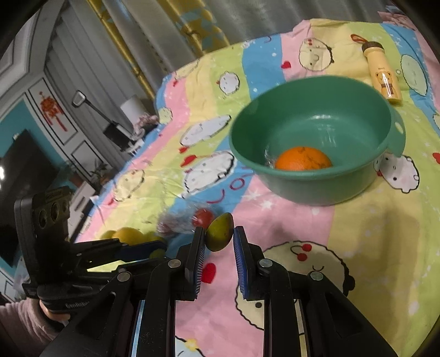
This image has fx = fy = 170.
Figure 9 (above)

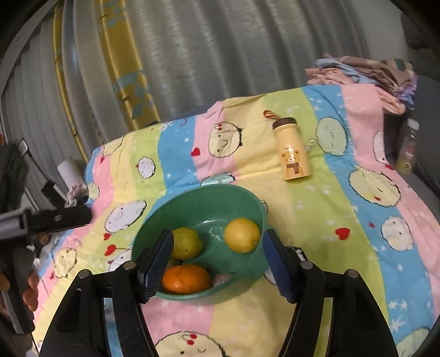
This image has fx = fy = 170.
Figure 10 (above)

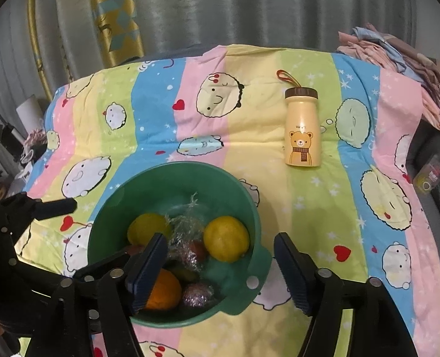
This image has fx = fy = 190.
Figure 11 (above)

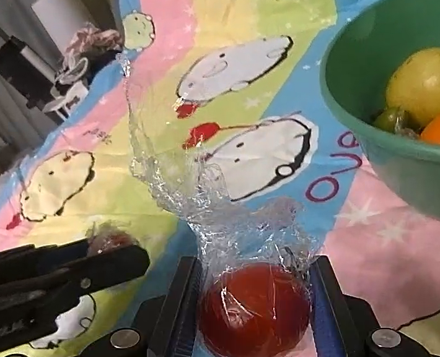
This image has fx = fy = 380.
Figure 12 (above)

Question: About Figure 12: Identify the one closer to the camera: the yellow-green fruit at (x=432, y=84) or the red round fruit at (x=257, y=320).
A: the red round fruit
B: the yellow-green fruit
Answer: A: the red round fruit

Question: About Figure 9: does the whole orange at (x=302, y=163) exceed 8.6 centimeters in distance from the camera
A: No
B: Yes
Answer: B: Yes

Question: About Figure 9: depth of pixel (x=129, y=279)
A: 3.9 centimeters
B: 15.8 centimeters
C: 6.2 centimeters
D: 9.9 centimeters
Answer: C: 6.2 centimeters

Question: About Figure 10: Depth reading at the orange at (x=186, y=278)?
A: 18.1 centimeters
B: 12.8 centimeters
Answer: A: 18.1 centimeters

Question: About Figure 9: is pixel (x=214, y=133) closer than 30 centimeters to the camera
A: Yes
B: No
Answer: B: No

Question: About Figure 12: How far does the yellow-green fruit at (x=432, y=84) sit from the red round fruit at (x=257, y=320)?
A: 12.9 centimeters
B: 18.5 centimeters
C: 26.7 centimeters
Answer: B: 18.5 centimeters

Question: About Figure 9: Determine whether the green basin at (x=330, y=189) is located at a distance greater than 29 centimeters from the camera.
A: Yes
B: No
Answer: B: No

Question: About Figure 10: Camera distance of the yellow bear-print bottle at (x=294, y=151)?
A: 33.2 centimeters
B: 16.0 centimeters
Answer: A: 33.2 centimeters

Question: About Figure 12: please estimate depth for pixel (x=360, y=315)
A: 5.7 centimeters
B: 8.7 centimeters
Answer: B: 8.7 centimeters

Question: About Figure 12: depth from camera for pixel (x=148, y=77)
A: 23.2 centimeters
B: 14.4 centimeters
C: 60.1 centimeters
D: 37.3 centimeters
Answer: C: 60.1 centimeters

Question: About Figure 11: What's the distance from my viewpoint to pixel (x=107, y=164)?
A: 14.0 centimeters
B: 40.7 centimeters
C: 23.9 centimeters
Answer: B: 40.7 centimeters

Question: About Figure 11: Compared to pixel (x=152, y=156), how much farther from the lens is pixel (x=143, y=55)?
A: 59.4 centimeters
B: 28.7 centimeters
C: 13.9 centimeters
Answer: B: 28.7 centimeters

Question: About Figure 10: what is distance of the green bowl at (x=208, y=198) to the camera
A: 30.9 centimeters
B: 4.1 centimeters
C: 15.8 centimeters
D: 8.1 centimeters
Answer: A: 30.9 centimeters

